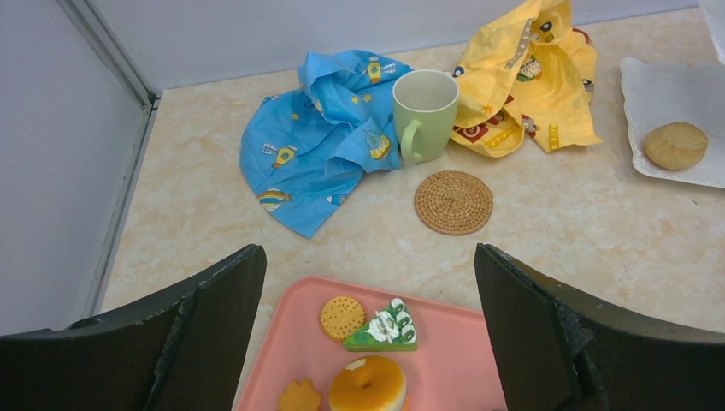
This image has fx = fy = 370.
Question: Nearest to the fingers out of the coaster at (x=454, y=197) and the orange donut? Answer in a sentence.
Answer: The orange donut sits closer.

